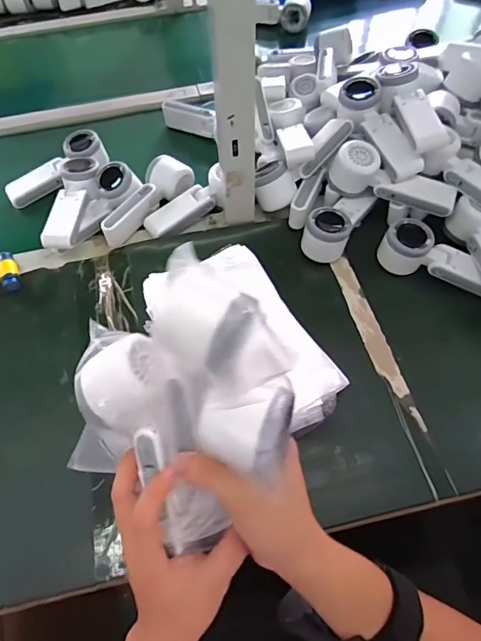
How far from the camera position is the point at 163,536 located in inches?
13.02

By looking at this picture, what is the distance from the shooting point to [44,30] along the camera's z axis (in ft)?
3.366

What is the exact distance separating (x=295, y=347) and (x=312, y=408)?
74 mm

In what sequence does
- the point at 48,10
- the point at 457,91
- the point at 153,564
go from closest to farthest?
the point at 153,564, the point at 457,91, the point at 48,10

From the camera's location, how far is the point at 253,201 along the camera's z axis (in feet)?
2.041

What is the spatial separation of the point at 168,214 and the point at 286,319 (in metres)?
0.246

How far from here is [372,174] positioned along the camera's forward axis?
2.040ft

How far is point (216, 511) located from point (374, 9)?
1.139 m

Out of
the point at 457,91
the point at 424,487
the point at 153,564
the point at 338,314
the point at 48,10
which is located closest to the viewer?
the point at 153,564

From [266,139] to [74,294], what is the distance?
361mm

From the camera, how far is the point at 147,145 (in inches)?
32.71

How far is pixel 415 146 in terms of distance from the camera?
58.6cm

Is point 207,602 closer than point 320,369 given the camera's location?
Yes

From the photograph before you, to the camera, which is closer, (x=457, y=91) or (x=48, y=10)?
(x=457, y=91)

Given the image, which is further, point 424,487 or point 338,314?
point 338,314

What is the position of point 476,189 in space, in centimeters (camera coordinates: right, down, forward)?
(30.6, -17.2, 60.0)

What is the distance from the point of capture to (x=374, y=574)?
33.9 cm

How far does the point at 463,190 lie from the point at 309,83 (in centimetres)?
31.6

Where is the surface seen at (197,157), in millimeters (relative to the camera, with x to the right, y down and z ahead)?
(-79, -291, 800)

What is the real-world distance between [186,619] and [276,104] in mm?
663

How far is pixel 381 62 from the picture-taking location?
735 mm

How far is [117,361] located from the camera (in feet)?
1.047

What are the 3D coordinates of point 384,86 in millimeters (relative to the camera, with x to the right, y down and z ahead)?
(200, -327, 635)
